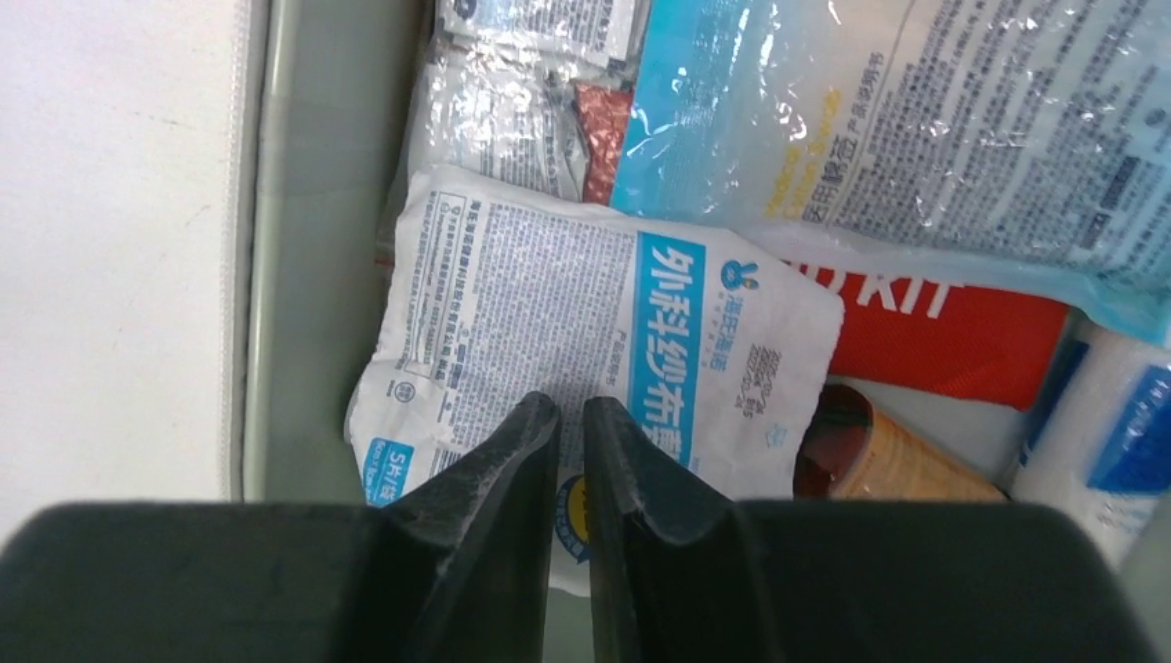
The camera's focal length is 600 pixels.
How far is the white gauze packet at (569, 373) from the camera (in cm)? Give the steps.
Actual size ≈ 10.6 cm
Edge pixels: (381, 323), (802, 437)
Size in pixels = √((802 - 381)² + (437 - 323)²) = 436 px
Depth = focal length × actual size / size in pixels = 600 × 10.6 / 436 = 14.6 cm
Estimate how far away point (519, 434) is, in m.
0.109
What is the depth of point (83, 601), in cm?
3.0
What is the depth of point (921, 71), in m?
0.132
